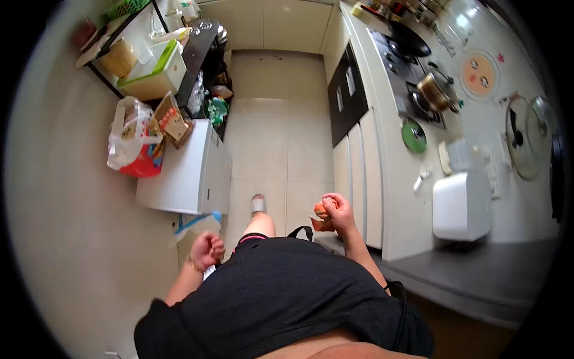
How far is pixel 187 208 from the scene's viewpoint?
77.7cm

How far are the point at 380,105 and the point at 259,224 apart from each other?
28.86 inches

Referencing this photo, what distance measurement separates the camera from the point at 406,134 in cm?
65.2

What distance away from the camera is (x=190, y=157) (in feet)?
2.559

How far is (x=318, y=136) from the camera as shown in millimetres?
1460

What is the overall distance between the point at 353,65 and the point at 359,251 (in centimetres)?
102.9

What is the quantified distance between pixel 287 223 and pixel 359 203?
0.623 metres

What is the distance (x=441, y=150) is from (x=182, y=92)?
1275 mm

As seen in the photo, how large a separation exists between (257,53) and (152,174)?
1773mm

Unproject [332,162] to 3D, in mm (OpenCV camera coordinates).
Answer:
(377, -101, 1366)

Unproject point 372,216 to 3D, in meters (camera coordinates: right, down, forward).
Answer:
(0.401, 0.182, 0.747)

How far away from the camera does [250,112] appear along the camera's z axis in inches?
60.69

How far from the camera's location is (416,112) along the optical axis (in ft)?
2.271

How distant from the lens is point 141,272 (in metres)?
0.993

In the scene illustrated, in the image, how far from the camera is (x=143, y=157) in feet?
1.905

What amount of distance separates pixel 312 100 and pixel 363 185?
104.4 cm

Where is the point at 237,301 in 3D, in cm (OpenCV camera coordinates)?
(-5.1, 13.8, 16.3)

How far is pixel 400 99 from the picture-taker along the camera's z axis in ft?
2.290
